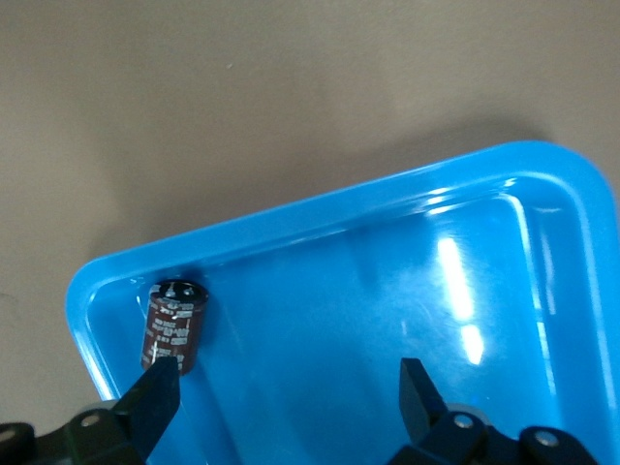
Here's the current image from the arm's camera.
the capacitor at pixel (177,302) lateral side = left
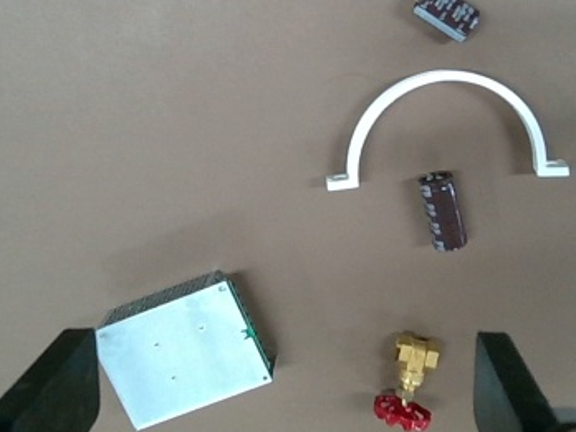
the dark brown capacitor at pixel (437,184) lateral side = right
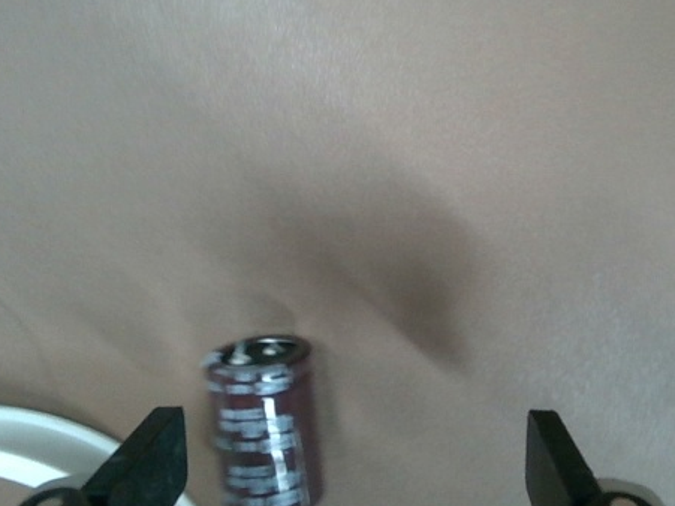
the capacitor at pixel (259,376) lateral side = left
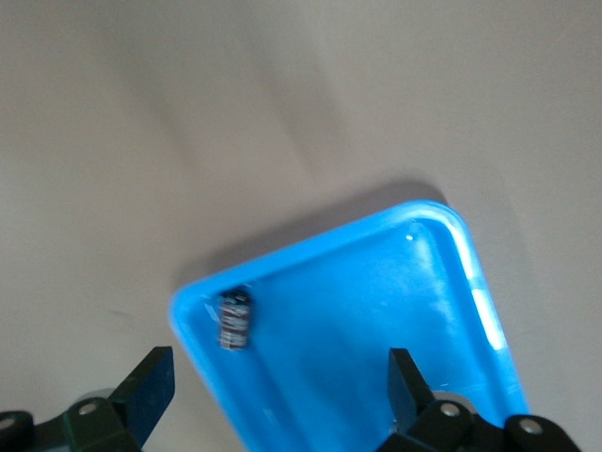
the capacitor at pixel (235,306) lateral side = left
